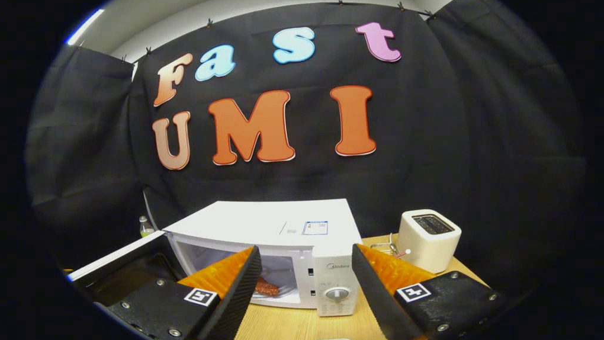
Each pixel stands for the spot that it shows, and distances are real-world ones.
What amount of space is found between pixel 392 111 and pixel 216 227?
712 millimetres

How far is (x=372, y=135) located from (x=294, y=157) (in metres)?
0.307

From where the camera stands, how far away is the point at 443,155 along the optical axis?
0.625 meters

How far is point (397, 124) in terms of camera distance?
25.07 inches

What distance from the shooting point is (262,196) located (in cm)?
72.2

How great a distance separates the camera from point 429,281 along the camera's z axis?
0.221 ft

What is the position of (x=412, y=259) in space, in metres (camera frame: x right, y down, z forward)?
(0.290, 0.270, 0.387)

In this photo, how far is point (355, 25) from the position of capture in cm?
59.9

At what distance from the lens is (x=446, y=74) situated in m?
0.577

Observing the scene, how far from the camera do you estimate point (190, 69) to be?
688mm

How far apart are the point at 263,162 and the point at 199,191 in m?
0.350

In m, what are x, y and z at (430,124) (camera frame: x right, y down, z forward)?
(0.522, -0.203, 0.619)

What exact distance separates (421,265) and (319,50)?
2.963ft

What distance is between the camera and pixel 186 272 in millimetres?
326

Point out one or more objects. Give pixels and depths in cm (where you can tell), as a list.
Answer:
- white microwave (277, 223): 36.6 cm
- white toaster (428, 239): 33.3 cm
- wooden table (289, 334)
